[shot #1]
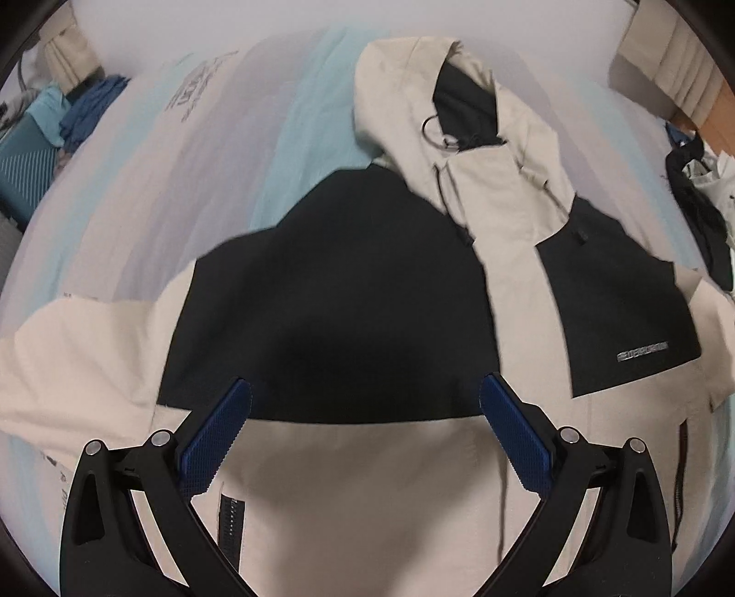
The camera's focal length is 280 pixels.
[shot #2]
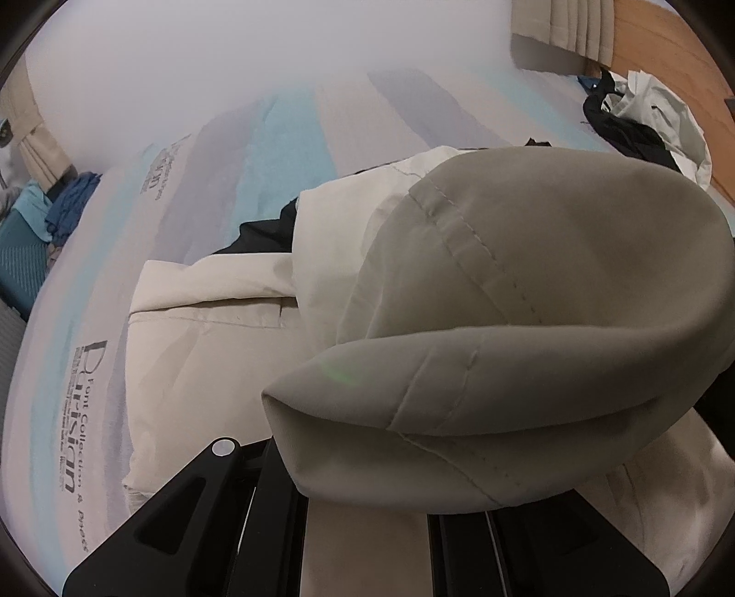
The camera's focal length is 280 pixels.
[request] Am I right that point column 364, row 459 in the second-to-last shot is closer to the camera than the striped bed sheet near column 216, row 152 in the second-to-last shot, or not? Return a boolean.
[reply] true
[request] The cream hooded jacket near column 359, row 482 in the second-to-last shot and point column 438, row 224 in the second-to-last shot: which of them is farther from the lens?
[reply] point column 438, row 224 in the second-to-last shot
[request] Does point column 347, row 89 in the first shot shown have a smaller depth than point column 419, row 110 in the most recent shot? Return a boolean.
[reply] true
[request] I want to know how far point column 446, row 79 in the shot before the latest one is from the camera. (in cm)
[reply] 28.2
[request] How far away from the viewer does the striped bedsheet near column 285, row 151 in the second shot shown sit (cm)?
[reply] 40.2
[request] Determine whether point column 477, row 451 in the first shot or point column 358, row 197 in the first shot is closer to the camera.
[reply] point column 477, row 451 in the first shot
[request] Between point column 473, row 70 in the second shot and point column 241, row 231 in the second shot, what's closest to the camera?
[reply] point column 241, row 231 in the second shot
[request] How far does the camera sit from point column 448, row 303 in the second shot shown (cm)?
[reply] 5.6
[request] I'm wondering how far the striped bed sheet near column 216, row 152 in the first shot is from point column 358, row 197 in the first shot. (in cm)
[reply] 21.6
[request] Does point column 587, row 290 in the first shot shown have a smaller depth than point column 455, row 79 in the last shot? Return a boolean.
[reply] true
